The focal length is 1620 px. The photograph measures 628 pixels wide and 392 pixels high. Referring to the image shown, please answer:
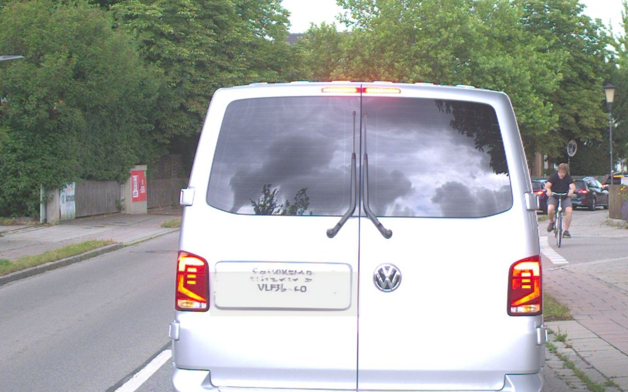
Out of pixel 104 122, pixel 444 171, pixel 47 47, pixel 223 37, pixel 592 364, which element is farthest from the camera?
pixel 223 37

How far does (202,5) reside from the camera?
52.9 m

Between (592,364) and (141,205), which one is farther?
(141,205)

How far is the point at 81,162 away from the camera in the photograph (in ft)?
137

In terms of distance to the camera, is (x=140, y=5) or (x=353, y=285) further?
(x=140, y=5)

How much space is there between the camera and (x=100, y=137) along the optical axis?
44.5m

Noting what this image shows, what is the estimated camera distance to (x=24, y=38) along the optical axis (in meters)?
42.0

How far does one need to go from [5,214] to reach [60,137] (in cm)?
760

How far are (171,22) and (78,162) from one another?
37.8ft

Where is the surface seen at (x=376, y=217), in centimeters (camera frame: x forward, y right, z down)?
(755, 29, 10)

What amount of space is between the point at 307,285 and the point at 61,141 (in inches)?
1359

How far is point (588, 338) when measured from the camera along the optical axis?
1495 centimetres

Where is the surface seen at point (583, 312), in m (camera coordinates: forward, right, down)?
(17.15, 2.86, 1.23)

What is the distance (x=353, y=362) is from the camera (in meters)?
7.53

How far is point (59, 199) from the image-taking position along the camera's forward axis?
41.8 metres

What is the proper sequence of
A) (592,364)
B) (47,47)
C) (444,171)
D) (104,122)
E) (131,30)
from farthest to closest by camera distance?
1. (131,30)
2. (104,122)
3. (47,47)
4. (592,364)
5. (444,171)

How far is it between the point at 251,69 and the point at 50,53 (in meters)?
13.6

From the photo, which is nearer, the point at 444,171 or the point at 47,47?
the point at 444,171

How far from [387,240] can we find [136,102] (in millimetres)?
39339

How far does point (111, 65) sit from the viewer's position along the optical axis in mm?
41548

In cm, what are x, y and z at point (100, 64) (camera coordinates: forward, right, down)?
(4127, -540, -330)

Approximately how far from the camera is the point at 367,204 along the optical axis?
762cm

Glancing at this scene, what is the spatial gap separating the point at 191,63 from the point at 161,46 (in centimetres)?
200
